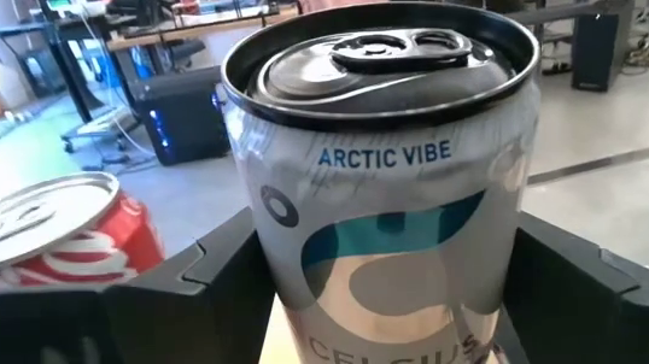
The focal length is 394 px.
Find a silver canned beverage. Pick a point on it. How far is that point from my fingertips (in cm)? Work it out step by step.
Where the fingertips would meet: at (396, 214), depth ≈ 10.9 cm
Silver canned beverage: at (379, 173), depth ≈ 6.0 cm
Forward = object depth − fingertip depth = 6.0 − 10.9 = -4.9 cm
Right of the fingertips ≈ -0.7 cm
Down from the fingertips ≈ -1.5 cm
Total distance = √(forward² + right² + down²) = √((-4.9)² + (-0.7)² + (-1.5)²) = 5.2 cm
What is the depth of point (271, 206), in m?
0.070
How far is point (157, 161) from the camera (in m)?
2.818
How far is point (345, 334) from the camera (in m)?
0.078
